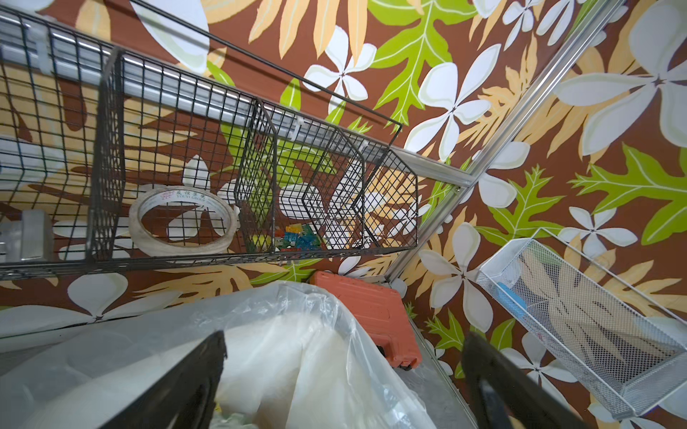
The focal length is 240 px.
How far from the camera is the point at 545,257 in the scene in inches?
20.67

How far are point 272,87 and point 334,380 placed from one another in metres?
0.313

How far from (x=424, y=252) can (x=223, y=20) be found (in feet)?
2.368

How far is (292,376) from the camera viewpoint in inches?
9.96

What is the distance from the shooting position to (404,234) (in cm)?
72.7

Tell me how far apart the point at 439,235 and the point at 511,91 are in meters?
0.383

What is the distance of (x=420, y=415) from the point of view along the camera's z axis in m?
0.185

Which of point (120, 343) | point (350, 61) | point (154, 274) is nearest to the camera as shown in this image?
point (120, 343)

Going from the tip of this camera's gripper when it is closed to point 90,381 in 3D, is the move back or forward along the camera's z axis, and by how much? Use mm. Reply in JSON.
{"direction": "forward", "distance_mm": 44}

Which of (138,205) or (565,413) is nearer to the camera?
(565,413)

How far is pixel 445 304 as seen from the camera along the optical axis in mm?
706

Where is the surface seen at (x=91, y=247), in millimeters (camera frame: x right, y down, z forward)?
(-150, 20, 143)

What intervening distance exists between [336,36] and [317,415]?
39.3cm

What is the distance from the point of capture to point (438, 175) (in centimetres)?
53.5

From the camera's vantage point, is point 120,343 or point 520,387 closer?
point 520,387

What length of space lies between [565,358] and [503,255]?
18.3cm

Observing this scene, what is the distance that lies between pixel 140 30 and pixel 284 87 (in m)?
0.138

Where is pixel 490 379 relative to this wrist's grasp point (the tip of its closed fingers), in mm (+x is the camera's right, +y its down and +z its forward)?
(47, -2, -19)

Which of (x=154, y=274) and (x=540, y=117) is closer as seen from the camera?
(x=154, y=274)

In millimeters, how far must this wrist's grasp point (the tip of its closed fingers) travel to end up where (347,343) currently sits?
152

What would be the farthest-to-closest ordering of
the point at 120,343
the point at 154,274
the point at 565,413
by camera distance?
the point at 154,274 → the point at 120,343 → the point at 565,413

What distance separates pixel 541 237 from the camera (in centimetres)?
53.7

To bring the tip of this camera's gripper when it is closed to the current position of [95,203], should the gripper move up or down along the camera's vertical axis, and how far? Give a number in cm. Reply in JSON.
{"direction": "up", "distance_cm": 5.5}

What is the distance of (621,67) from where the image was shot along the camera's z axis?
457 mm

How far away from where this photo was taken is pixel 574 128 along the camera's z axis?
505mm

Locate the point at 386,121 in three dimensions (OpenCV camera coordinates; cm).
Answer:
(7.5, -14.3, 40.9)

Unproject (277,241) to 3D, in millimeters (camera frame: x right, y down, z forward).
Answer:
(-80, 34, 300)
